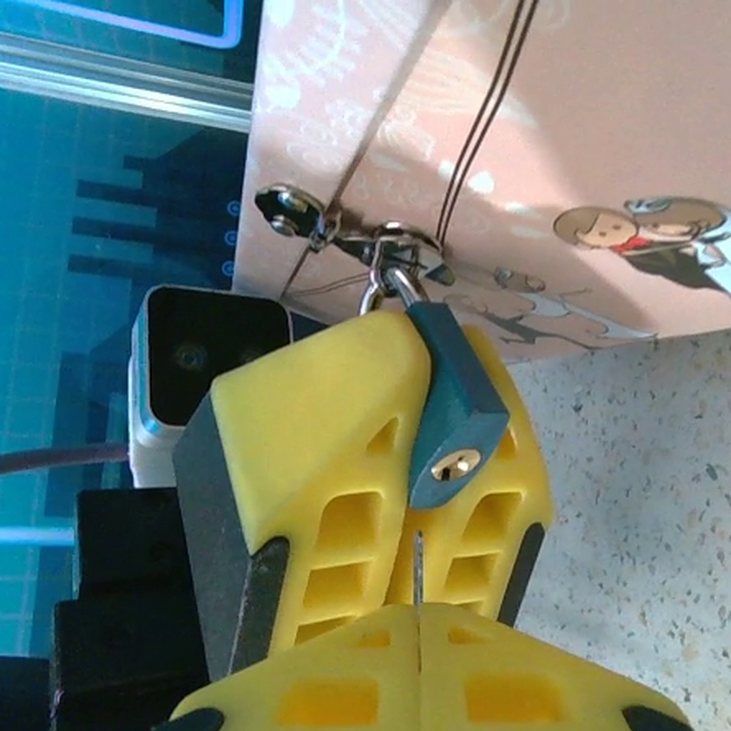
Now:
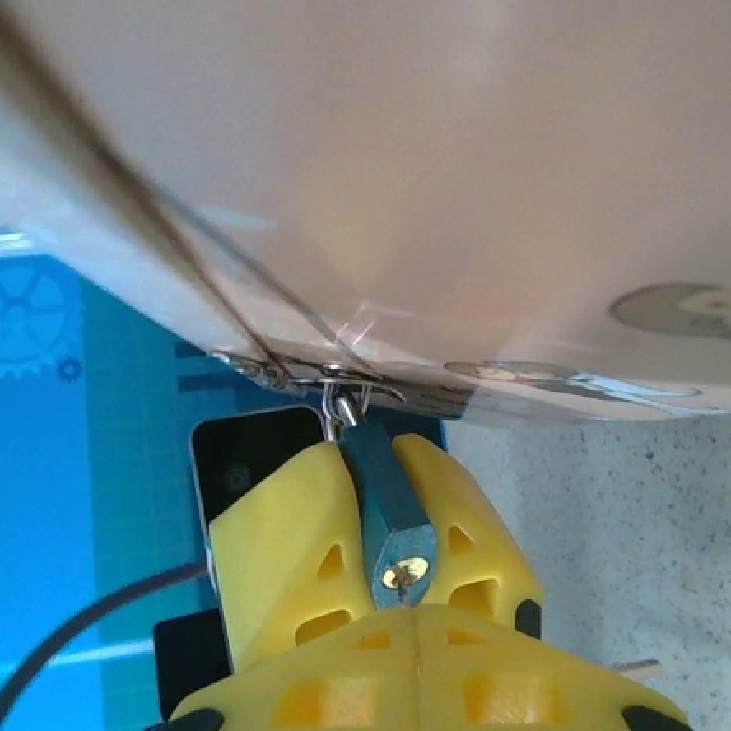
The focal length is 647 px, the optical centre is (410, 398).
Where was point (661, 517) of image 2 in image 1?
[574, 470]
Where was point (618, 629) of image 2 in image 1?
hidden
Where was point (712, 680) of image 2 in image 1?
[591, 630]
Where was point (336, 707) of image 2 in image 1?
moved
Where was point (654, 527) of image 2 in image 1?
[565, 479]
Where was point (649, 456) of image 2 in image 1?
[577, 409]
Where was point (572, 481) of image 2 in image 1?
hidden
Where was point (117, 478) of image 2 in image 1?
out of view
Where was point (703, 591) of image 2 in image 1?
[604, 544]
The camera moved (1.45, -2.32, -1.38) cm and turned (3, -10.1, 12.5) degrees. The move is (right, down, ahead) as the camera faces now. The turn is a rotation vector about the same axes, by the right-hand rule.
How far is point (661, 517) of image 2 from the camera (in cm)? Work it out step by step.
In image 1: (574, 470)
Lens distortion: small
Corrected for the turn = (574, 470) rotated by (-3, 10.1, -12.5) degrees = (720, 457)
Disparity in y = 457 - 517 = -60 px
Pixels from centre = 457 - 398 = 59 px
Depth = (focal length * move down - pixels from centre * move ahead) / disparity = (647 * (-2.32) - 59 * (-1.38)) / (-60) = (-1501.04 - (-81.42)) / (-60) = -1419.62 / (-60) = 23.7 cm
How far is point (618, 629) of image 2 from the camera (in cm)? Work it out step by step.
In image 1: hidden, so can't triangulate
Estimated depth ≈ 28.6 cm
